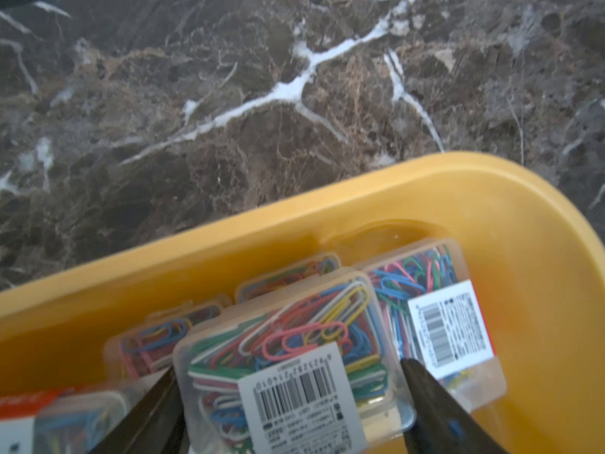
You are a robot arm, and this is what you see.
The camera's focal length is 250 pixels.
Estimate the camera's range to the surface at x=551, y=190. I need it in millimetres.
I'd estimate 83 mm.

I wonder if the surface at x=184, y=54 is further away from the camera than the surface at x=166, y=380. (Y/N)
Y

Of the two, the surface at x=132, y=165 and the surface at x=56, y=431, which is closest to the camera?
The surface at x=56, y=431 sits closer.

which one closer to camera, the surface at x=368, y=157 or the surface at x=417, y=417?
I'd say the surface at x=417, y=417.

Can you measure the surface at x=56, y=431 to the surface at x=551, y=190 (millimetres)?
165 mm

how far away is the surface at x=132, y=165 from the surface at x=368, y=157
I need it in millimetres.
It's about 130 mm.

